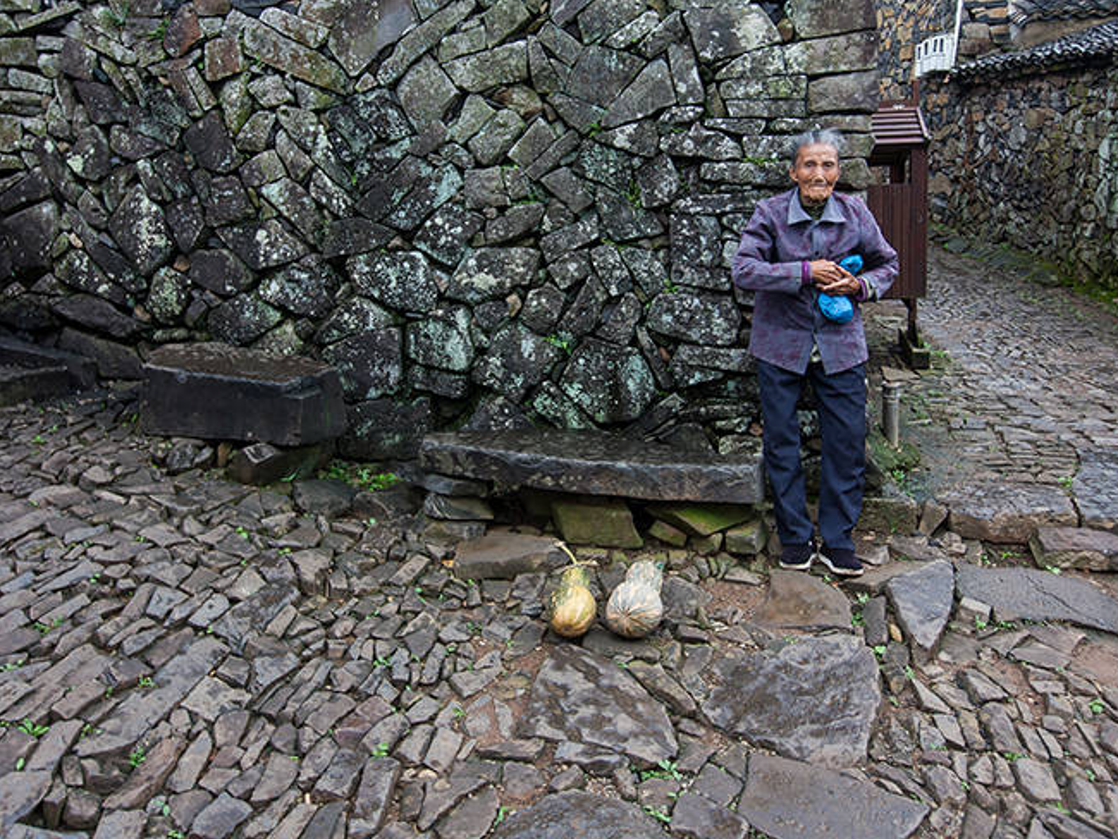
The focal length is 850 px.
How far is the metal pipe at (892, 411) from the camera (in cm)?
487.9
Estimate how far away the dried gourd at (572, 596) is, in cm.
356.2
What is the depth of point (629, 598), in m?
3.53
